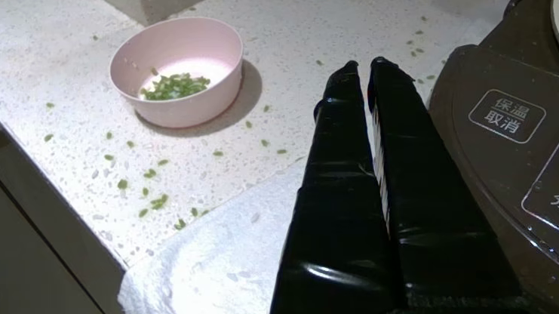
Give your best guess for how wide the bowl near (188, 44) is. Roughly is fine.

12 centimeters

